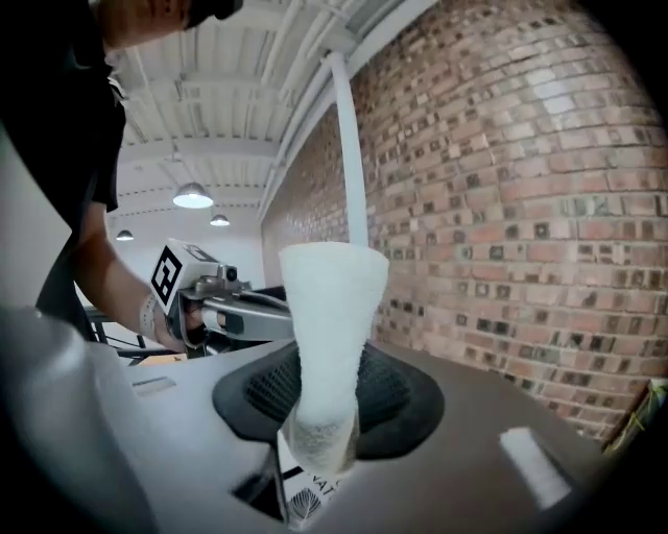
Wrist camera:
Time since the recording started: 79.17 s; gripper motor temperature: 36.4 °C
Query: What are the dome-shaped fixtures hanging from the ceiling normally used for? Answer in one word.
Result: Lighting
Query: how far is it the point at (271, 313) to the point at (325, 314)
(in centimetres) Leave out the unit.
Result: 7.7
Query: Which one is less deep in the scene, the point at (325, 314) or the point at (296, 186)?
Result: point at (325, 314)
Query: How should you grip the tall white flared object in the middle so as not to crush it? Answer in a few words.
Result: Gently, around its narrower part
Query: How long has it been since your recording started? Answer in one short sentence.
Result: It has been 79.17 s since the recording started.
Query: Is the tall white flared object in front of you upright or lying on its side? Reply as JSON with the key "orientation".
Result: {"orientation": "upright"}
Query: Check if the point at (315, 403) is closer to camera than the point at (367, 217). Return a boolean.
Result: True
